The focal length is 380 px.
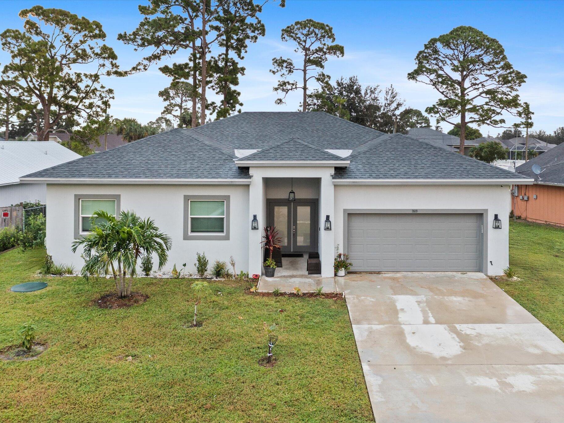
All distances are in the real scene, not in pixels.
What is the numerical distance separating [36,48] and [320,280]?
34.2m

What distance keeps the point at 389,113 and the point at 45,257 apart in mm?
31546

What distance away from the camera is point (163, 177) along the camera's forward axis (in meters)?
11.3

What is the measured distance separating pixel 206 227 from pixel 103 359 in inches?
224

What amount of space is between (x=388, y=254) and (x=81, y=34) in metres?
35.5

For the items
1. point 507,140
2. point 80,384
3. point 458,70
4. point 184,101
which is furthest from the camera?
point 507,140

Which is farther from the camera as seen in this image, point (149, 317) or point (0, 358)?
point (149, 317)

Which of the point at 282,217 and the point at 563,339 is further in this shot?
the point at 282,217

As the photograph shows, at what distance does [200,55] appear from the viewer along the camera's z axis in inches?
970

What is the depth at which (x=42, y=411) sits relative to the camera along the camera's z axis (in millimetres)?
4880

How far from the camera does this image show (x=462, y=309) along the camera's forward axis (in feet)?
27.7

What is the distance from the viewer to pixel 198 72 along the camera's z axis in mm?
25104

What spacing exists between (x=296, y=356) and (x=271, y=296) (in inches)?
131

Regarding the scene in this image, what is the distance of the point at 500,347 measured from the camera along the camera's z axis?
6651 millimetres

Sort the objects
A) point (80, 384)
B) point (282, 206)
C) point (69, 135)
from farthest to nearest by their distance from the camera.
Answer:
point (69, 135)
point (282, 206)
point (80, 384)

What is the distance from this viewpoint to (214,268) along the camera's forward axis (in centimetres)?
1135

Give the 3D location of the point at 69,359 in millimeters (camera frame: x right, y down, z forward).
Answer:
(-3420, 2396, 6247)

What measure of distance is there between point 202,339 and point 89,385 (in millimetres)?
1983

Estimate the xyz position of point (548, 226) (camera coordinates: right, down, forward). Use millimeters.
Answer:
(14548, 806, 20410)

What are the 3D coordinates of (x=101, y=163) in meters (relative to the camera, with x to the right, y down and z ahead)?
(-5.66, -1.49, 12.12)

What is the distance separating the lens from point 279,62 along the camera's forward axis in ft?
97.9

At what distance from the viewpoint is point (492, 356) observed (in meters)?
6.33

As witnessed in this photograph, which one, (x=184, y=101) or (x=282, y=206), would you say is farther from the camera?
(x=184, y=101)
